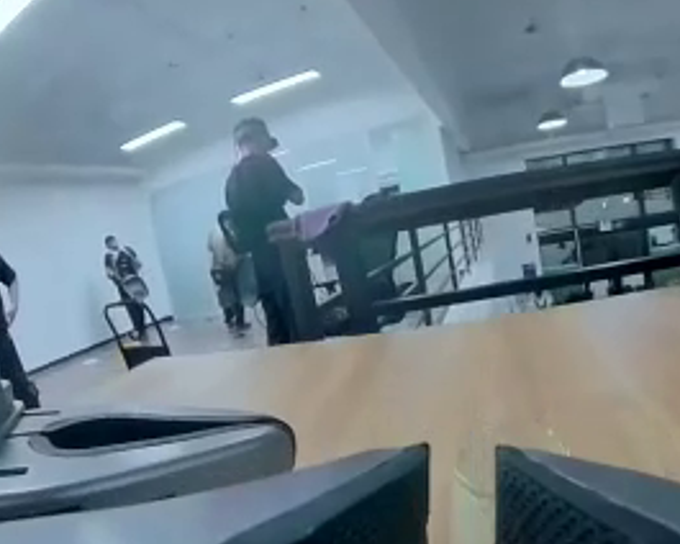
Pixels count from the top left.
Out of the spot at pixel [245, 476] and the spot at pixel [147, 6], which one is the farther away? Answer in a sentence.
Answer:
The spot at pixel [147, 6] is the more distant one.
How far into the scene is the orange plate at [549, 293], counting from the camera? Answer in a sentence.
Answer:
No orange plate in view, so I can't say.
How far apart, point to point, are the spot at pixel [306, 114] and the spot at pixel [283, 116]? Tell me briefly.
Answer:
Just about 0.38 meters.
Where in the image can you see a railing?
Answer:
[524, 188]
